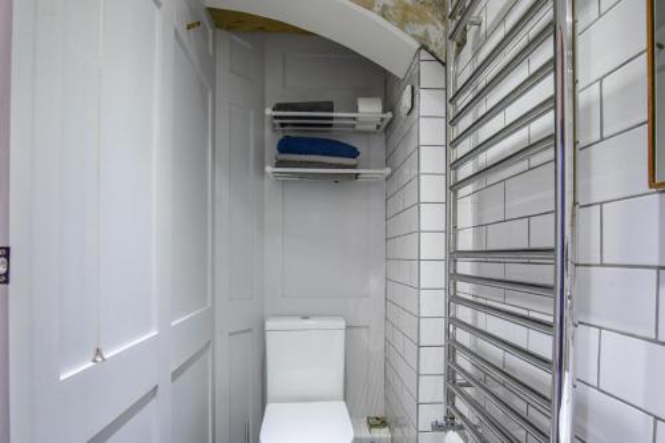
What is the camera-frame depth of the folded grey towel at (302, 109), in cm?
181.2
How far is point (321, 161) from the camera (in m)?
1.86
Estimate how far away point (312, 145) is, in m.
1.85
